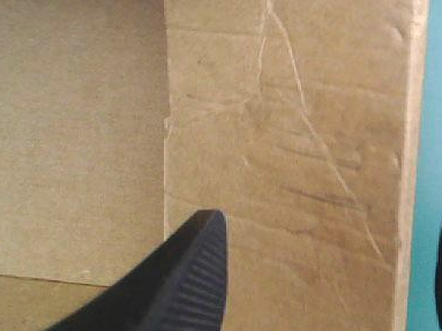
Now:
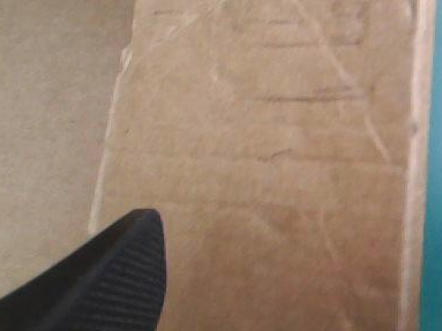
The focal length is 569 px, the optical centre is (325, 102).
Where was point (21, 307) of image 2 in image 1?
on the gripper
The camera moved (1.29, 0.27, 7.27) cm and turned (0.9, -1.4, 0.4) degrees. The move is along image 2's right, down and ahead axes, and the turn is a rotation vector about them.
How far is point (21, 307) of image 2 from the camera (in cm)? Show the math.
Same point in image 1: it moves with the camera, so can't triangulate
Depth: about 8.1 cm
